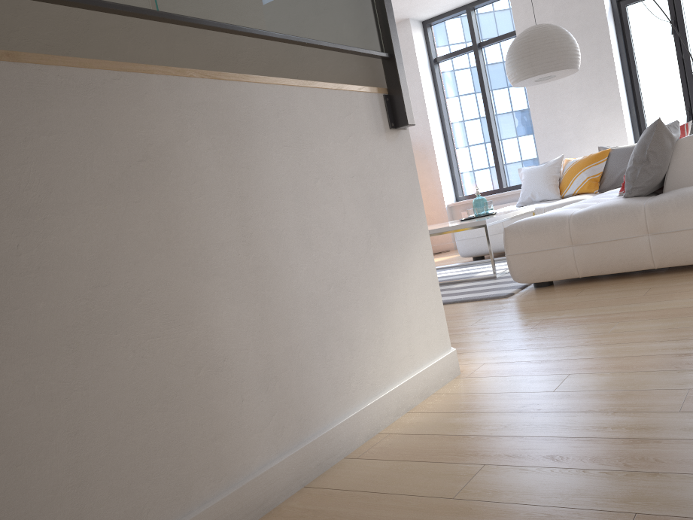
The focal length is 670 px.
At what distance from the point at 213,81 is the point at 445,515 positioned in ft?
3.69

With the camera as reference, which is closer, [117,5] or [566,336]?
[117,5]

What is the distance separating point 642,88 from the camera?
7561 millimetres

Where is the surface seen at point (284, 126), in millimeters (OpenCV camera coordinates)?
(-168, -365, 1829)

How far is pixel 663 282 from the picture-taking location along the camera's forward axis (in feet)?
11.2

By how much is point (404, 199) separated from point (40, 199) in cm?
133

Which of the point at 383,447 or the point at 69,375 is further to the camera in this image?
the point at 383,447

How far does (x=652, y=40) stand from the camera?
24.4ft

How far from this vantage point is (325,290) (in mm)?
1877

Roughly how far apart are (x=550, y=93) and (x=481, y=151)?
4.26ft

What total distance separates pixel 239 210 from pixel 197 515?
27.7 inches

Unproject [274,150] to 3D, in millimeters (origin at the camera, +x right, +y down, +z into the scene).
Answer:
(-192, -290, 1778)

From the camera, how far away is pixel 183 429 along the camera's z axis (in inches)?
55.6

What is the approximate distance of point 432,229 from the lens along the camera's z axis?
511 cm

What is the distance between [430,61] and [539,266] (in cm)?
550

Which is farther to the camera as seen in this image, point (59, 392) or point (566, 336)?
point (566, 336)

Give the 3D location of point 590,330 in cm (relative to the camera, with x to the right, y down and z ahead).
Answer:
(99, 29, 271)

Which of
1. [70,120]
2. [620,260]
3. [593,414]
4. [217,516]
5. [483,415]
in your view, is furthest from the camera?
[620,260]

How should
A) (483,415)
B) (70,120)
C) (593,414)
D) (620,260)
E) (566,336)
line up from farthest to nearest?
(620,260)
(566,336)
(483,415)
(593,414)
(70,120)

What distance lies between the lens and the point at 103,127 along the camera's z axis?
4.44 ft

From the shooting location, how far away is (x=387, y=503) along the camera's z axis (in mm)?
1477

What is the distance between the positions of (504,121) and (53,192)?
787 cm

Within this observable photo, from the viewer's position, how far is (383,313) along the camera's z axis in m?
2.11
